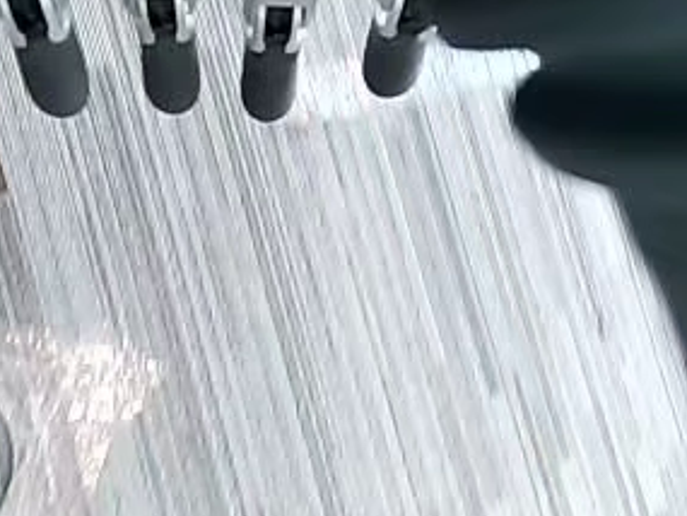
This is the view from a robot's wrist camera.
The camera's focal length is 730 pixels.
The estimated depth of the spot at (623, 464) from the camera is 83.6 cm.
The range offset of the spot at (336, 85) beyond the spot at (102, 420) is 12.7 cm.
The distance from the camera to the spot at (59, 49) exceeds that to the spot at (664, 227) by 5.0 cm.
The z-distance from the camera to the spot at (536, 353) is 79.2 cm.
